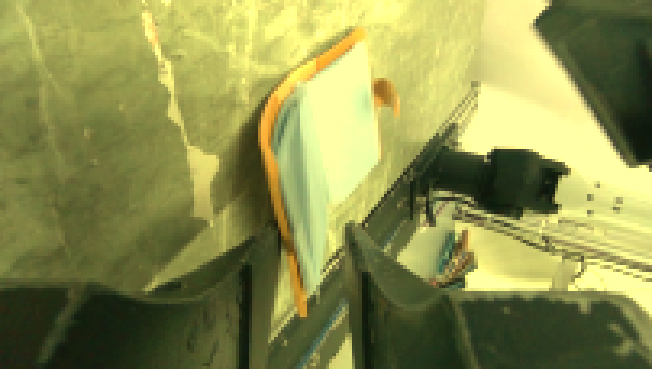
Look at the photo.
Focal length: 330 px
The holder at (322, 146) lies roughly 7 cm from the fingertips.
